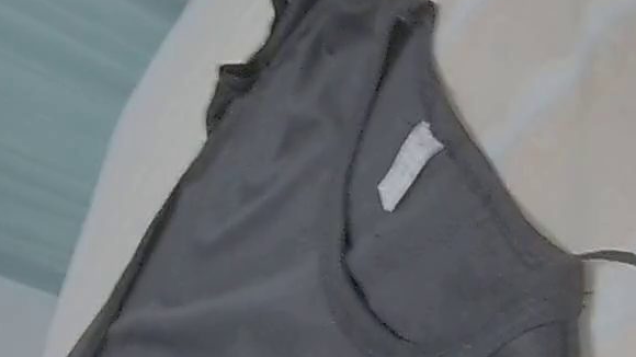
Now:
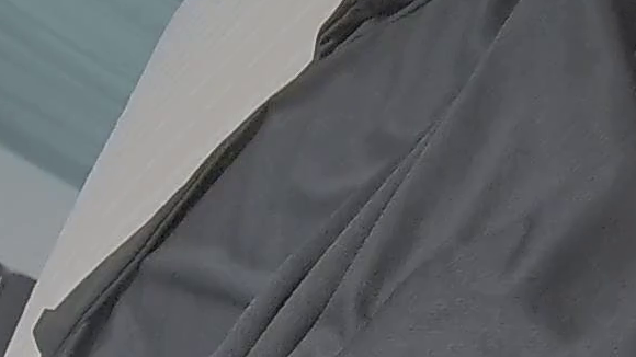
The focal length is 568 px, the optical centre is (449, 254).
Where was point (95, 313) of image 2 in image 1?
out of view
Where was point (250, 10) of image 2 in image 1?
[170, 103]
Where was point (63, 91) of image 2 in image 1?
[30, 206]
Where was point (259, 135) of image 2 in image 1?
[176, 208]
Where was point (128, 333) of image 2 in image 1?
out of view
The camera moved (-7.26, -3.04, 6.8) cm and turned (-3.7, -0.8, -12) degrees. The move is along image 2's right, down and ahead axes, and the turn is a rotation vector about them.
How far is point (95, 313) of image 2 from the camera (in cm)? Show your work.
Same point in image 1: out of view, so can't triangulate
Depth ≈ 40.7 cm
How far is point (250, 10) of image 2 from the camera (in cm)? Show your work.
Same point in image 1: (170, 103)
Lens distortion: too large to triangulate
Depth ≈ 61.6 cm
